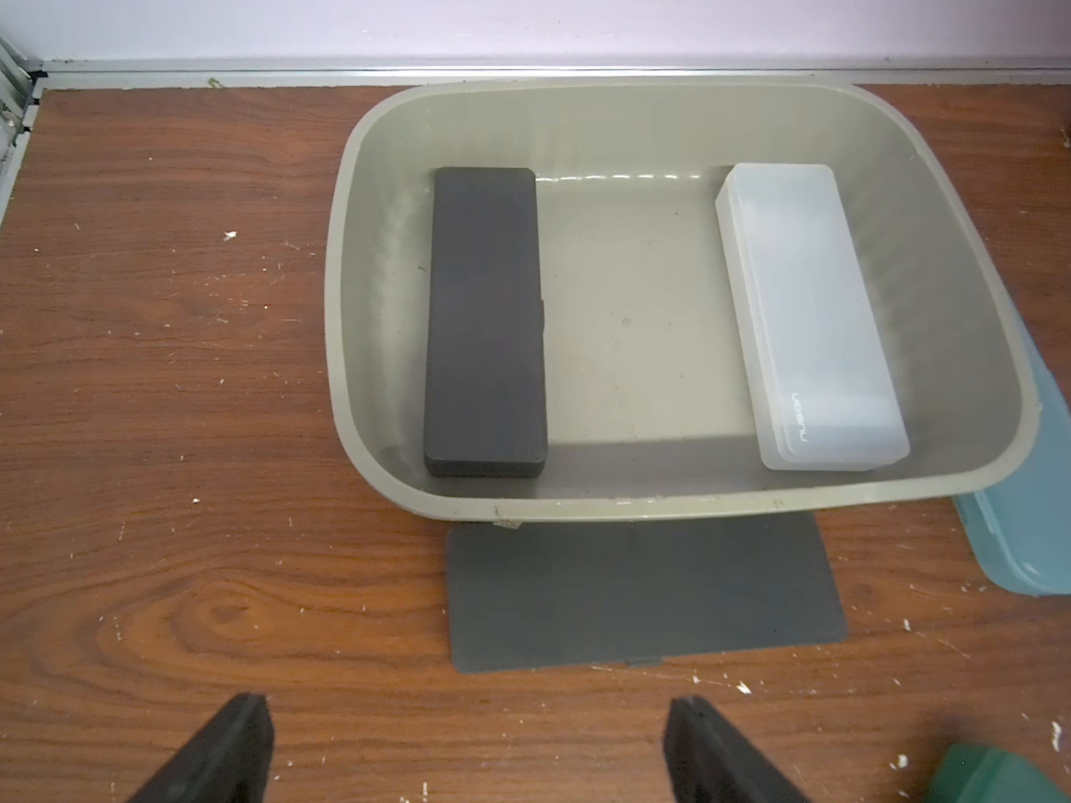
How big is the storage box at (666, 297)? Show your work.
Real span ≈ 36.4 cm
Endpoints: (325, 304), (1004, 291)
Span in the image = √((1004 − 325)² + (304 − 291)²) = 679 px
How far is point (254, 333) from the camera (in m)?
0.32
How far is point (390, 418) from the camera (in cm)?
28.7
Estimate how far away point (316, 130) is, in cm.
38.4
